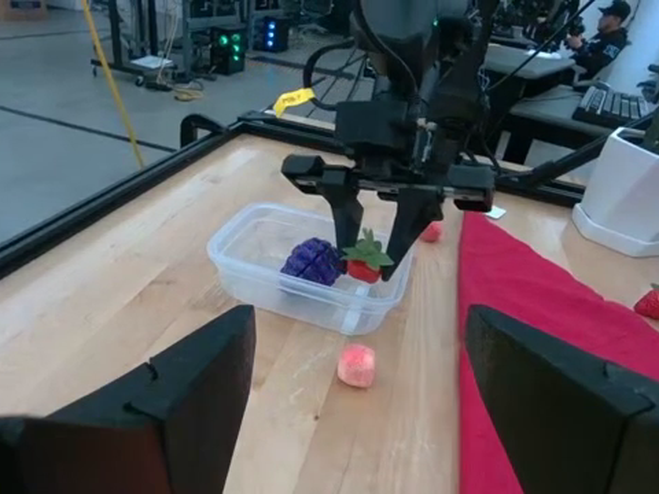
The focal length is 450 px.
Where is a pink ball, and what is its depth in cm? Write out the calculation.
Position in the image: (357, 356)
Edge pixels: (356, 345), (356, 386)
Size in pixels = 386 − 345 = 41 px
Actual size ≈ 3.0 cm
Depth = focal length × actual size / size in pixels = 450 × 3.0 / 41 = 32.9 cm
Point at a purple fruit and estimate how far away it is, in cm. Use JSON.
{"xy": [312, 265], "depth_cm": 39.8}
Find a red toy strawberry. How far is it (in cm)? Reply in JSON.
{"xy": [656, 306], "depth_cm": 46.6}
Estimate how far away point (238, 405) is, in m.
0.092
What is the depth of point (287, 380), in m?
0.330
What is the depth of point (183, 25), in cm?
405.9
